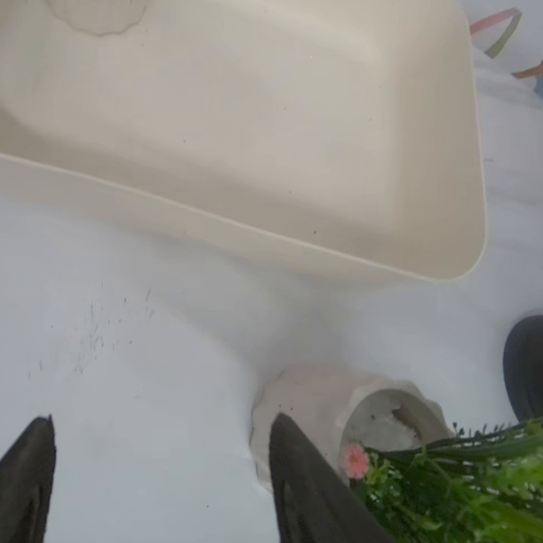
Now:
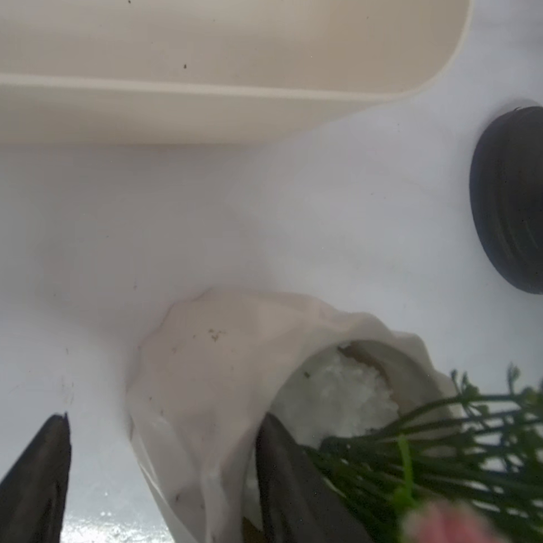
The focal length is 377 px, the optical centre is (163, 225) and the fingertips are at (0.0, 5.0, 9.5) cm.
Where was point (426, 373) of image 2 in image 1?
[441, 424]
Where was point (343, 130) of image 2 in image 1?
[411, 294]
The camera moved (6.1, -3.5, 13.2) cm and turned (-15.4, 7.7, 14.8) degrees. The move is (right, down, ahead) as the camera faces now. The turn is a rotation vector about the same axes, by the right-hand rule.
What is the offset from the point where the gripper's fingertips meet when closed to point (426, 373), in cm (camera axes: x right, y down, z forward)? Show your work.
Match in image 1: (441, 424)
Lens distortion: small, but non-square pixels can throw off triangulation
Estimated depth: about 10.7 cm
Right of the camera: about 7.5 cm
Down from the camera: about 3.9 cm
From the fingertips = (right, down, depth) - fingertips = (7.5, 3.9, 10.7) - (0.0, 5.0, 9.5) = (7.5, -1.1, 1.2) cm
Between the fingers? no
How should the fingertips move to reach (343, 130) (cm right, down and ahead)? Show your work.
Match in image 1: (411, 294)
Lens distortion: small
With the camera's turn undone = (411, 294) rotated by (15.4, -7.7, -14.8) degrees = (342, 136)
Parallax in y = 136 - 130 = 6 px, too small to triangulate
Estimated depth: about 20.3 cm
Right of the camera: about 9.7 cm
Down from the camera: about -4.8 cm
From the fingertips = (right, down, depth) - fingertips = (9.7, -4.8, 20.3) - (0.0, 5.0, 9.5) = (9.7, -9.8, 10.8) cm
Between the fingers? no
